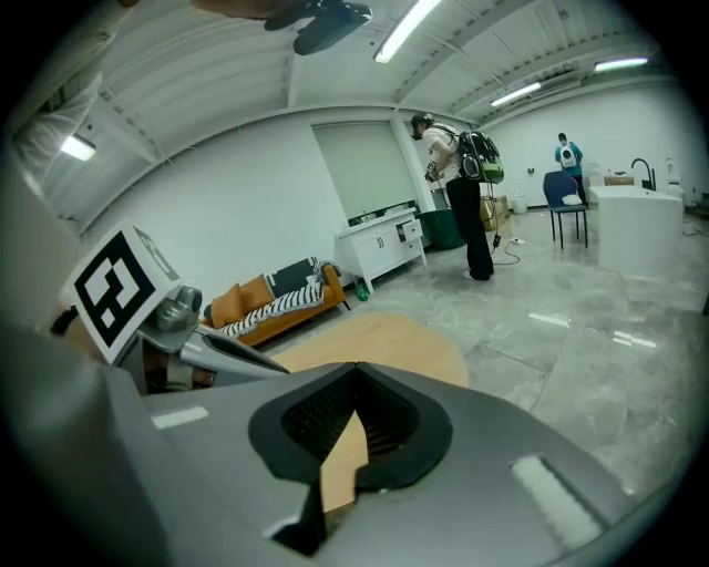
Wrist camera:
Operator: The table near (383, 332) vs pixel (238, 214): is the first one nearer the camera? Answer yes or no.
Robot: yes
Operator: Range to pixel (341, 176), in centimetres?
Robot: About 214.1 centimetres.
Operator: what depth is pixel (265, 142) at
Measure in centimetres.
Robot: Maybe 158.9 centimetres.
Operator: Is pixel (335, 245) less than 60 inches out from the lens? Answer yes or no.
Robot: no
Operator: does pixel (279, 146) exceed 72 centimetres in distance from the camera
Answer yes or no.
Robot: yes
